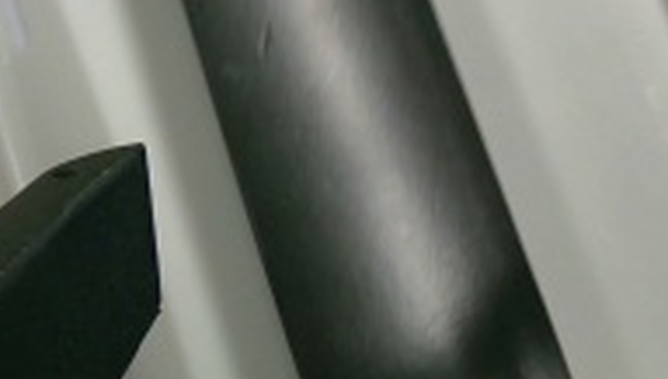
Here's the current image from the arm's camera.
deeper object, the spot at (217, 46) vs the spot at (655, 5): spot at (655, 5)
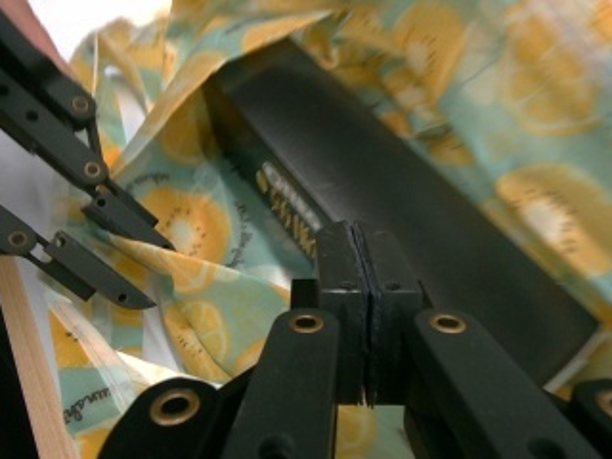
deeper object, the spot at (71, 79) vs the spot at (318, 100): spot at (318, 100)
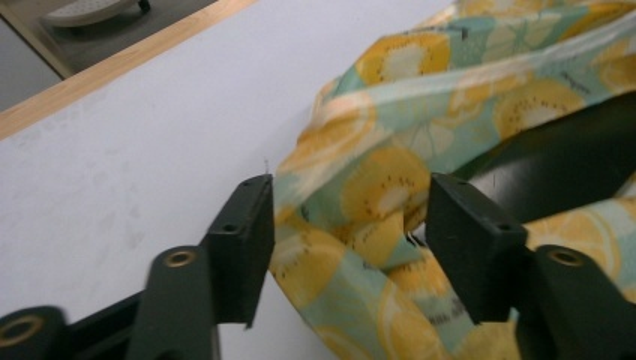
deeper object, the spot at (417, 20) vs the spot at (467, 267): spot at (417, 20)
